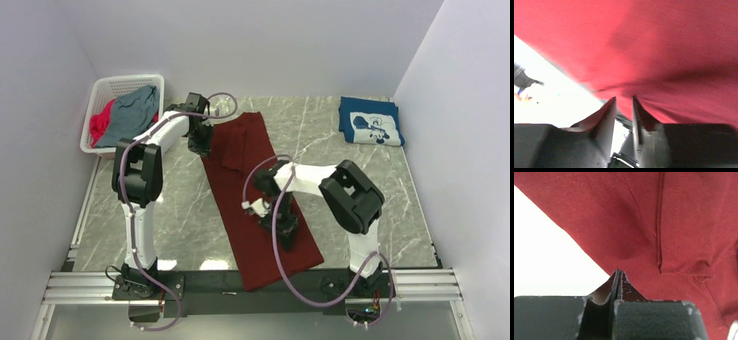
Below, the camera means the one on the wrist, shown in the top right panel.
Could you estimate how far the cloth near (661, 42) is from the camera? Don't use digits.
Seven centimetres.
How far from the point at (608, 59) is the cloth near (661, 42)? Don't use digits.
Six centimetres.
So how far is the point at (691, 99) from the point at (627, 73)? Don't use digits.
Six centimetres.
